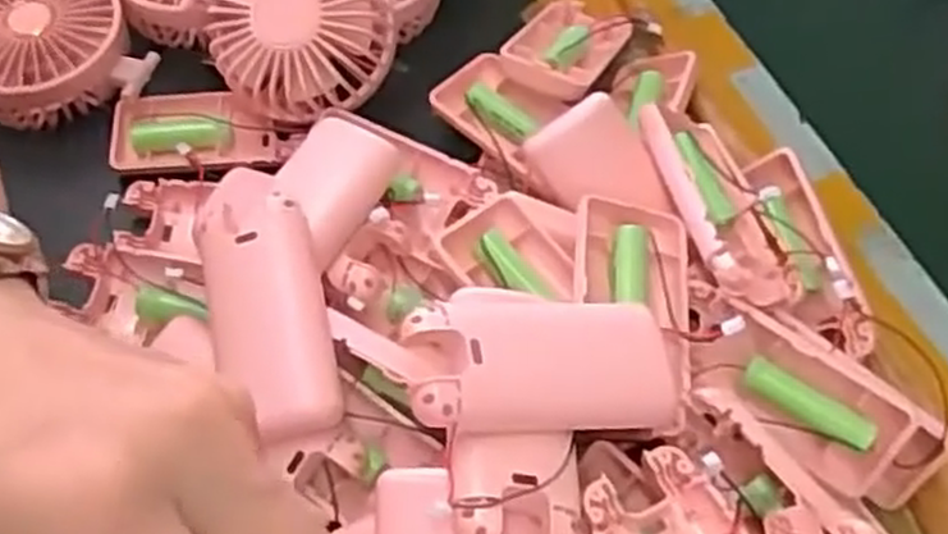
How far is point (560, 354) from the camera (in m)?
0.33
